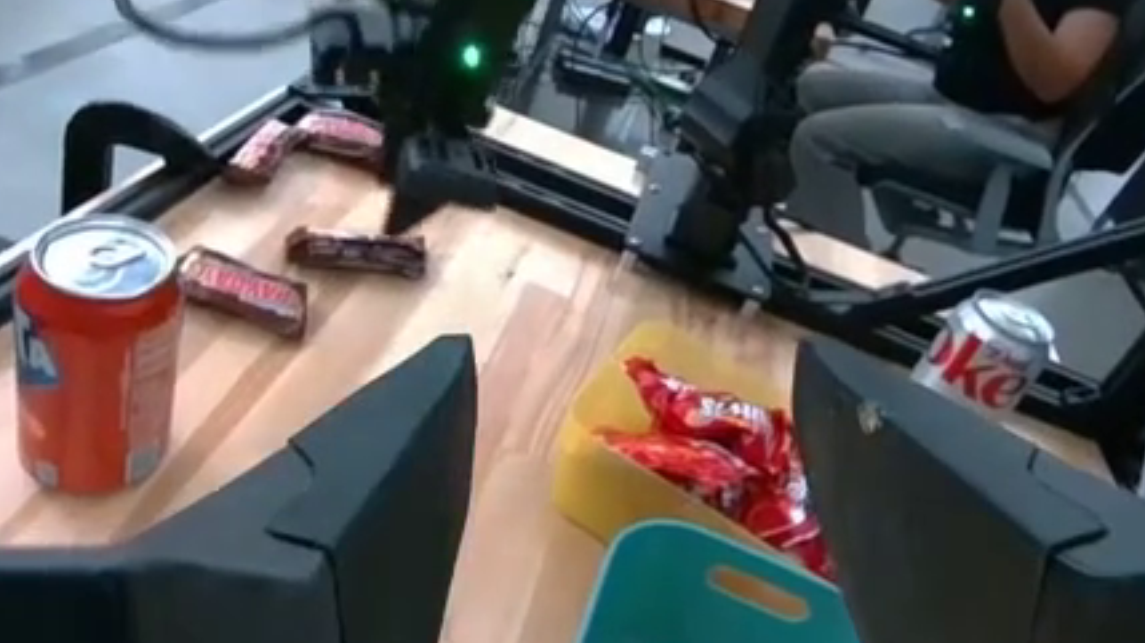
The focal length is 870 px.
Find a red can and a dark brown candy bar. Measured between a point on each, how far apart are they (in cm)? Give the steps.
Red can: pixel (94, 281), depth ≈ 34.8 cm
Dark brown candy bar: pixel (268, 148), depth ≈ 66.3 cm
Difference in the image plane ≈ 9.2 cm
Depth difference = 66.3 − 34.8 = 31.5 cm
Straight-line distance = √(difference in the image plane² + depth difference²) = √(9.2² + 31.5²) = 32.8 cm
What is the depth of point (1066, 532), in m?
0.061
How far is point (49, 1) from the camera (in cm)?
270.4
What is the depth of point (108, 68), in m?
2.470
